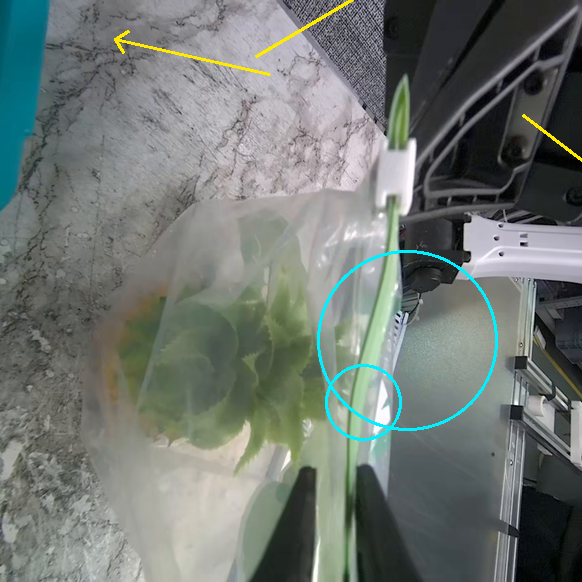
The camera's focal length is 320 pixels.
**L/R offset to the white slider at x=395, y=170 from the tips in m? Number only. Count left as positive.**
-0.015

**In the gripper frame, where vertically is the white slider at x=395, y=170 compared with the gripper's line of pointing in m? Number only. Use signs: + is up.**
+0.078

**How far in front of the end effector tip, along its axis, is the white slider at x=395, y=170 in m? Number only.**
0.018

